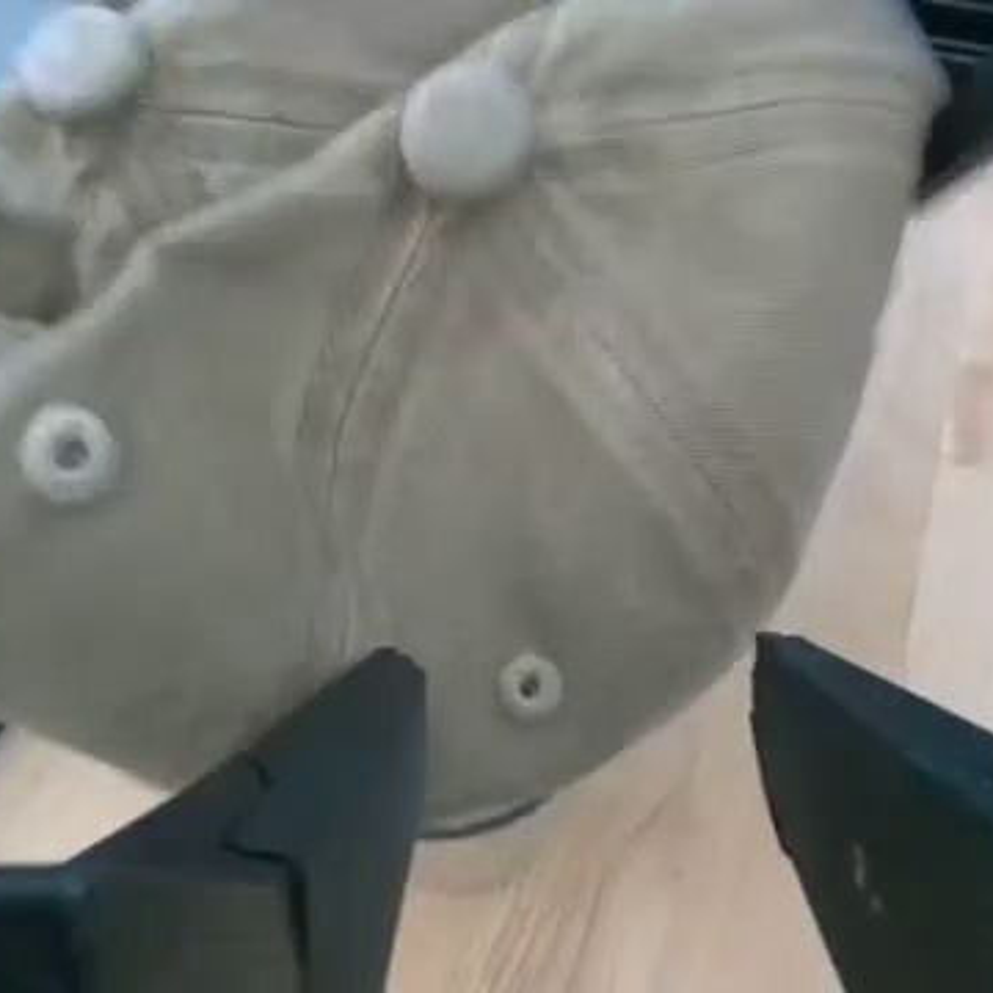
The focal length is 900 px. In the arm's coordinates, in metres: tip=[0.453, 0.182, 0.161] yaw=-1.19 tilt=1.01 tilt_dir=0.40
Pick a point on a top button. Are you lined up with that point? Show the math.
Top button: pixel (470, 125)
Spot straight below the gripper: (579, 679)
Offset right in the image ≈ -0.012 m
Offset up in the image ≈ 0.047 m
Image right, in the arm's axes = (cos(yaw), sin(yaw)) = (cos(-1.19), sin(-1.19)) = (0.372, -0.928)
Image up, in the arm's axes = (-sin(yaw), cos(yaw)) = (0.928, 0.372)
Move = offset right × image right + offset up × image up = -0.012 × (0.372, -0.928) + 0.047 × (0.928, 0.372) = (0.039, 0.029) m
Goal = tip + move = (0.453, 0.182) + (0.039, 0.029) = (0.492, 0.211) m
Distance to move = √(0.039² + 0.029²) = 0.049 m
Lined up (within 0.02 m)? 0.049 ≥ 0.02, so no
